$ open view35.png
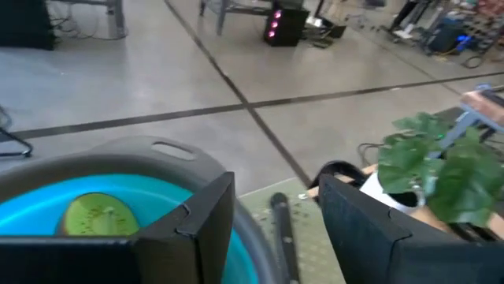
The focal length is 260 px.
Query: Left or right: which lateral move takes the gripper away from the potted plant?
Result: left
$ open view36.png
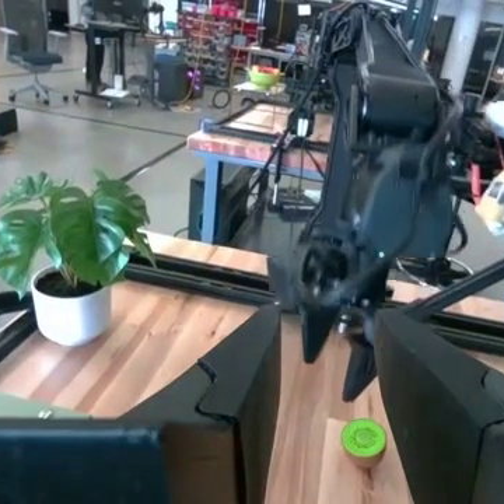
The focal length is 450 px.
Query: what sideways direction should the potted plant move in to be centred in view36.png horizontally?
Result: right
